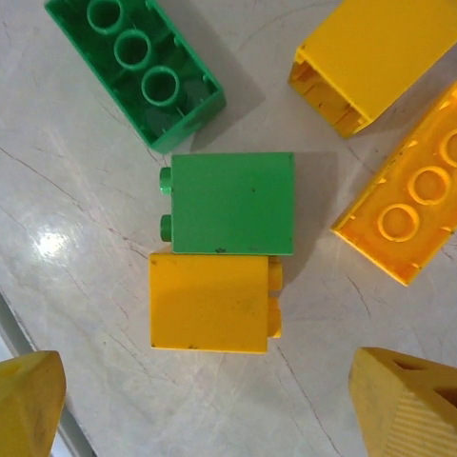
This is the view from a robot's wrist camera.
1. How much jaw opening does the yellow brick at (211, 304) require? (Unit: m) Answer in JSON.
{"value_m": 0.042}
